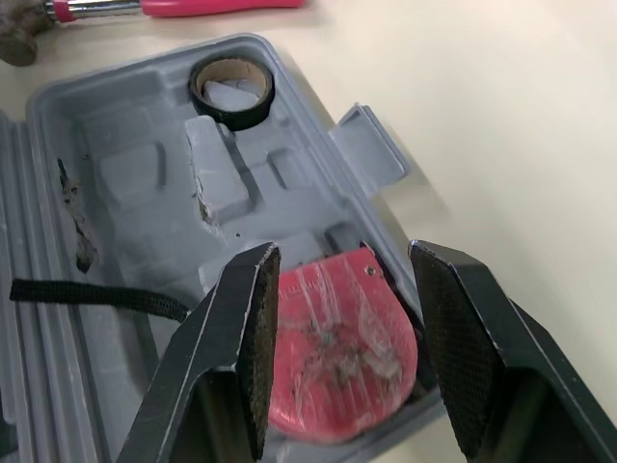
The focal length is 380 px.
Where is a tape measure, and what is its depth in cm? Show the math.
Position in the image: (342, 348)
Opposite edges: (339, 441), (354, 250)
Apparent size = √((354 - 339)² + (441 - 250)²) = 192 px
Physical size ≈ 6.5 cm
Distance from the camera = focal length × physical size / apparent size = 380 × 6.5 / 192 = 12.9 cm
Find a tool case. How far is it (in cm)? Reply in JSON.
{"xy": [126, 174], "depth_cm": 16.8}
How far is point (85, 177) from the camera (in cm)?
16.7
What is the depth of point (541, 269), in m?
0.163
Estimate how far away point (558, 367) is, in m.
0.059
